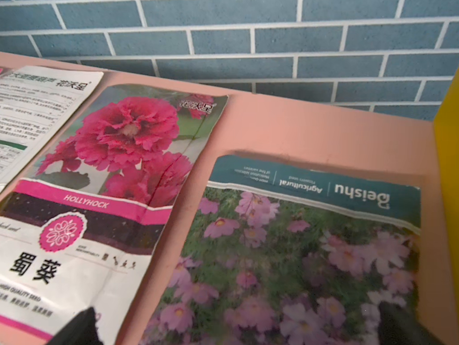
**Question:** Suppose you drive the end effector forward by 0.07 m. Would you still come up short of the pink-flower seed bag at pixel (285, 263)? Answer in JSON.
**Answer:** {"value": false}

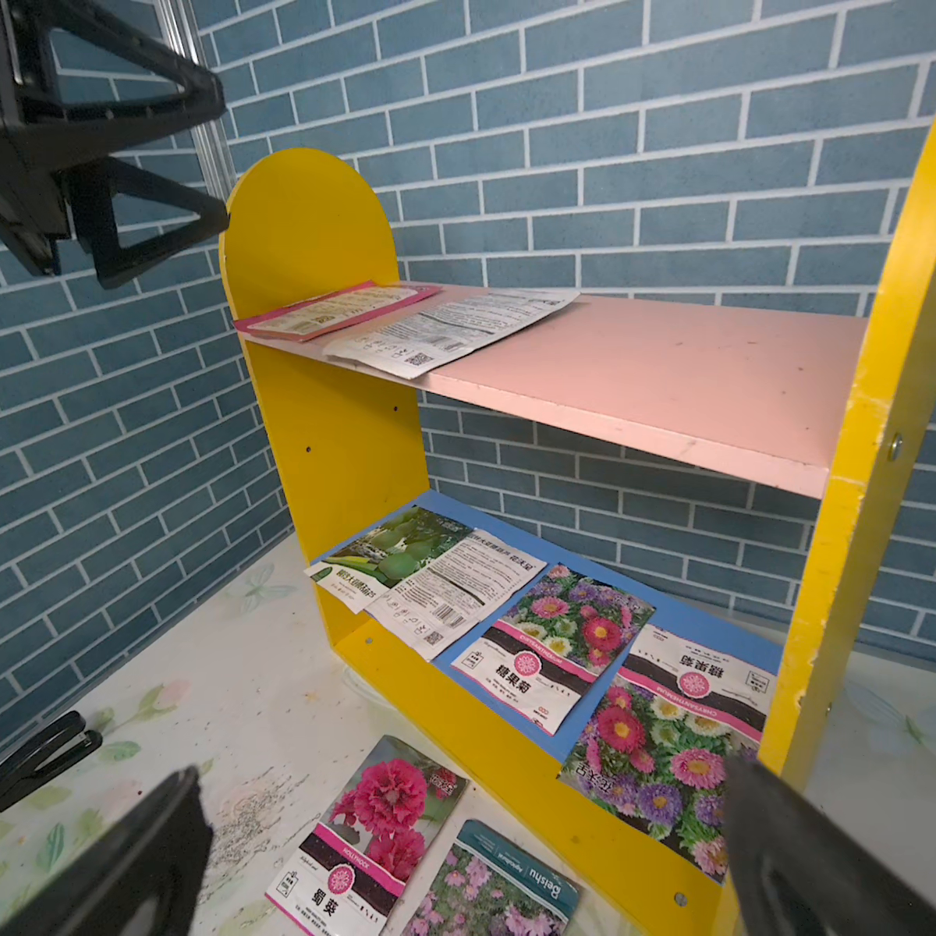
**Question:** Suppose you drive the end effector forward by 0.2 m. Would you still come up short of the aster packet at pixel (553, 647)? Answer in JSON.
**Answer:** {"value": true}

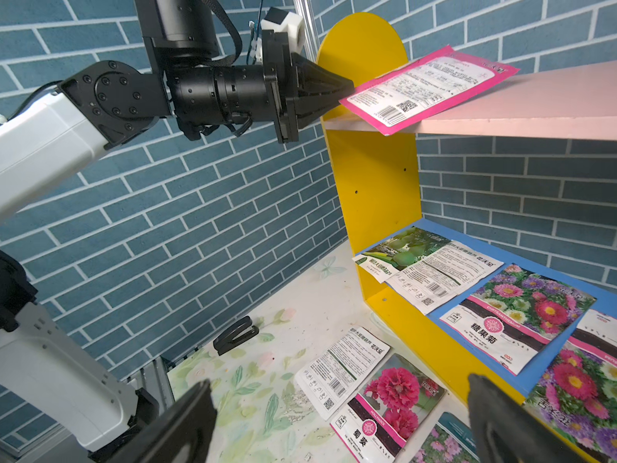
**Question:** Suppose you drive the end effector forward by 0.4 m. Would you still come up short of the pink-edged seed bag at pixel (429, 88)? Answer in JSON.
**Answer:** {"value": false}

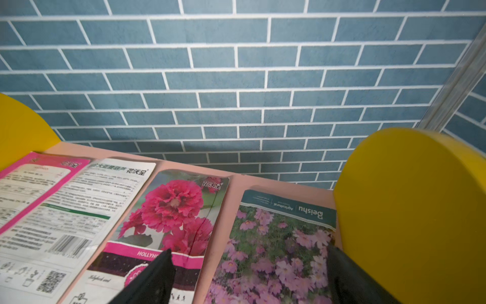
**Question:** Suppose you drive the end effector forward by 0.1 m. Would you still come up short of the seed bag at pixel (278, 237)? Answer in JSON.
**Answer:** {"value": false}

